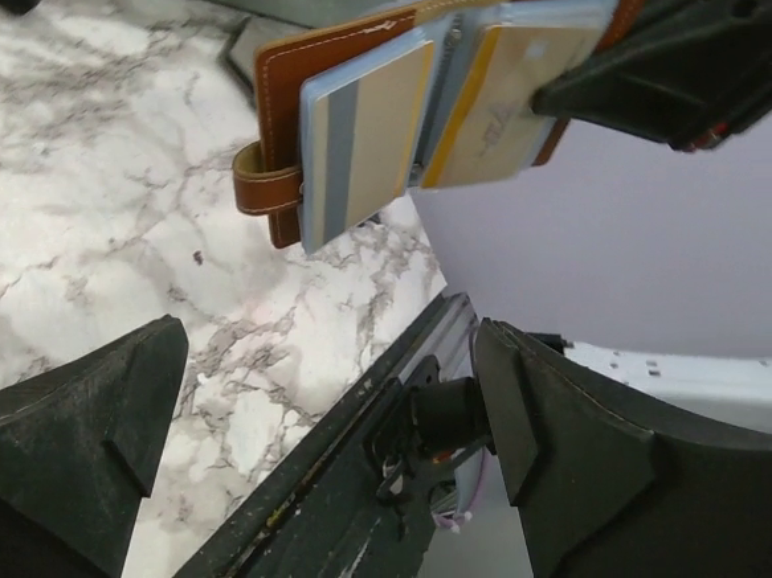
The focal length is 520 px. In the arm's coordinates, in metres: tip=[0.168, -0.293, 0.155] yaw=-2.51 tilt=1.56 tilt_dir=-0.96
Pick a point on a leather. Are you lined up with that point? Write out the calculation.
Leather: pixel (266, 171)
Going straight down, the gripper lands at: (41, 436)
Gap right in the picture ≈ -0.015 m (as if seen from straight overhead; perspective puts the point's pixel right of the landing spot)
Gap up in the picture ≈ 0.067 m
Picture right, in the arm's axes = (cos(yaw), sin(yaw)) = (cos(-2.51), sin(-2.51)) = (-0.807, -0.590)
Picture up, in the arm's axes = (-sin(yaw), cos(yaw)) = (0.590, -0.807)
Move = gap right · picture right + gap up · picture up = -0.015 · (-0.807, -0.590) + 0.067 · (0.590, -0.807) = (0.052, -0.045) m
New position = tip + move = (0.168, -0.293) + (0.052, -0.045) = (0.220, -0.338) m
Length of the move = √(0.052² + (-0.045)²) = 0.069 m
Lined up (within 0.02 m)? 0.069 ≥ 0.02, so no
